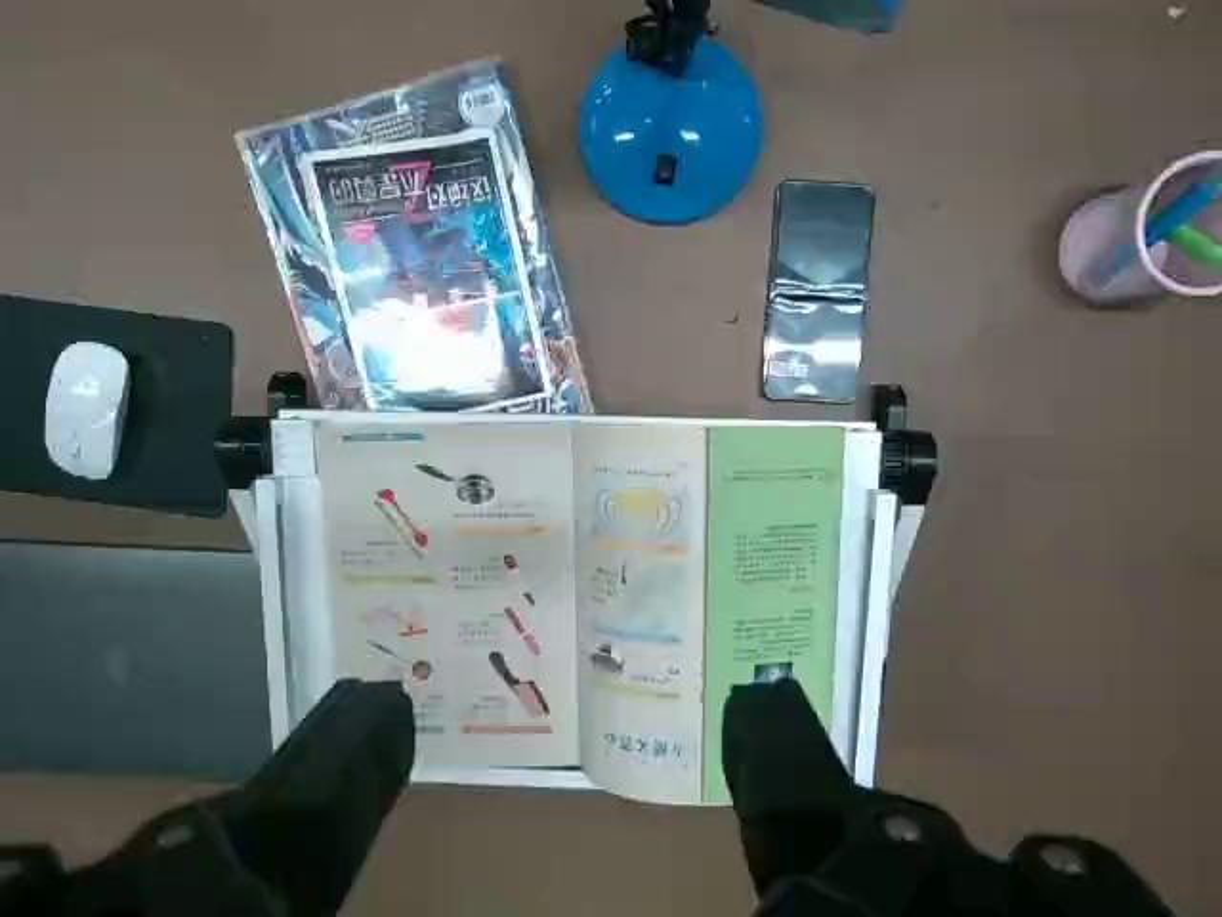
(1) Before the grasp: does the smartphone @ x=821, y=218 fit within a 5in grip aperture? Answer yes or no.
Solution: yes
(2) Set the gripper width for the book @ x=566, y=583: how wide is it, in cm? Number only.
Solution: 23.7
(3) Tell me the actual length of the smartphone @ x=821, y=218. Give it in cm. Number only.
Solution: 16.8
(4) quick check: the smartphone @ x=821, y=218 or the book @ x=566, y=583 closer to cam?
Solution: book
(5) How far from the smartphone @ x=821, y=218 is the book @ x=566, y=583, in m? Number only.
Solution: 0.338
